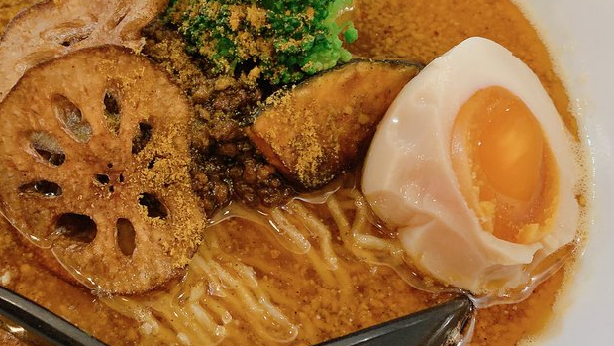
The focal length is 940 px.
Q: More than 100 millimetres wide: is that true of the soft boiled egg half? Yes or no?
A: No
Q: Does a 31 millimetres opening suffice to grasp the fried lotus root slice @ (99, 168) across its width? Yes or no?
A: No
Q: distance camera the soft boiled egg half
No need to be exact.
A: 196 millimetres
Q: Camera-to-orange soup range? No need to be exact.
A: 215 millimetres
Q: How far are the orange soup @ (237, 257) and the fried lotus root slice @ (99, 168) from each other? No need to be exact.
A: 40 millimetres
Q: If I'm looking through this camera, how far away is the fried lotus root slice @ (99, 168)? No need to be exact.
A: 199 millimetres
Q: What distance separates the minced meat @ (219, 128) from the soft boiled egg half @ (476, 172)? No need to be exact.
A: 55 millimetres
